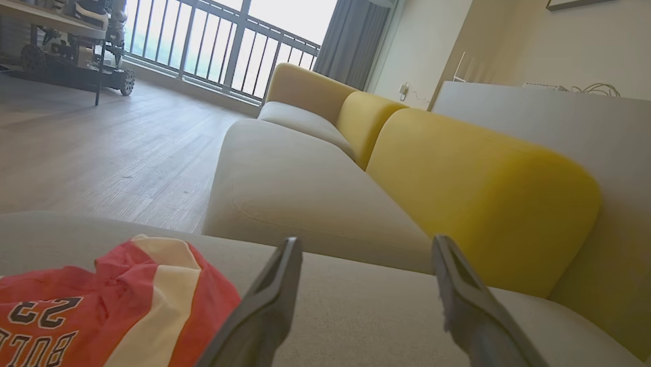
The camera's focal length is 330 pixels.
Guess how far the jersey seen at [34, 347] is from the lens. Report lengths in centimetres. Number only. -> 22.4
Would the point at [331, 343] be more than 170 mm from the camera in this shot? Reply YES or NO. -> YES
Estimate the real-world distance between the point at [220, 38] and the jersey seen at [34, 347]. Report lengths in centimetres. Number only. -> 404.3
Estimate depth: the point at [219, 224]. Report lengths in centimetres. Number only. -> 70.7
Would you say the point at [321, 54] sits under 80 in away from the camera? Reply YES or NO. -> NO
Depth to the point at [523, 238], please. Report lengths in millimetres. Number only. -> 778
